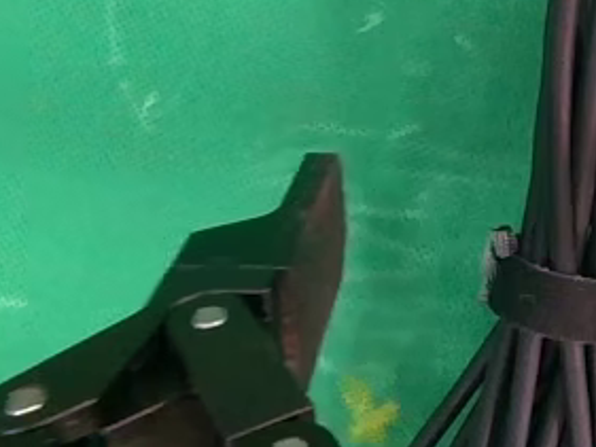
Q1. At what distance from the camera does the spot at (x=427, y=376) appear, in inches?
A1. 7.4 in

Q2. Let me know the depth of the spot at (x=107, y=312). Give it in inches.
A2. 8.1 in

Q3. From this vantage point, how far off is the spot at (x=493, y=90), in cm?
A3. 17.1 cm

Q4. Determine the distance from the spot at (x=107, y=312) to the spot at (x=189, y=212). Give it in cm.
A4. 2.8 cm

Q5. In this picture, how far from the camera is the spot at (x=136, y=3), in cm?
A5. 18.8 cm

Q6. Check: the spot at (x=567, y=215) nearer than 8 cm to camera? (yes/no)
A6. no

